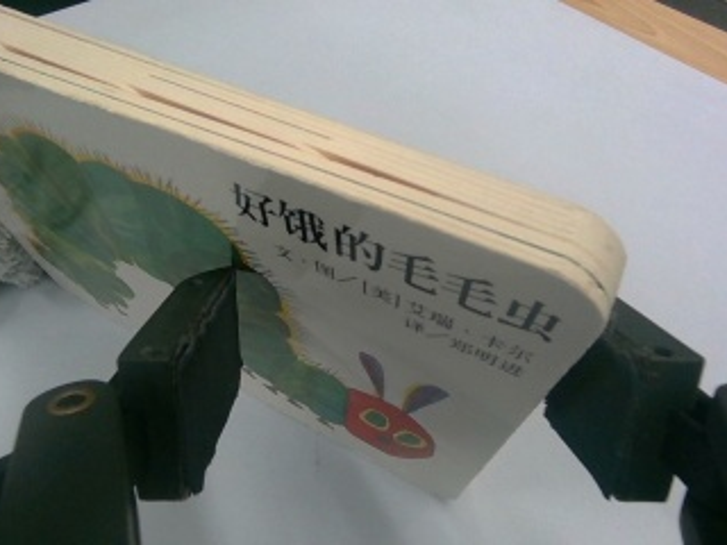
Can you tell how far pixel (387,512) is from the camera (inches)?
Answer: Close to 6.3 in.
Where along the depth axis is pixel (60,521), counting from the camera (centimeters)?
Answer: Estimated at 4.7 cm.
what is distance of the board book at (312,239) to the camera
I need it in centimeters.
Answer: Approximately 7.2 cm.
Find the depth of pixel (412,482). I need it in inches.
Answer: Maybe 6.4 in.
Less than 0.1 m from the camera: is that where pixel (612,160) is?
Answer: No
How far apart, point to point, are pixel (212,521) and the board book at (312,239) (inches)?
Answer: Best guess: 5.0 in.
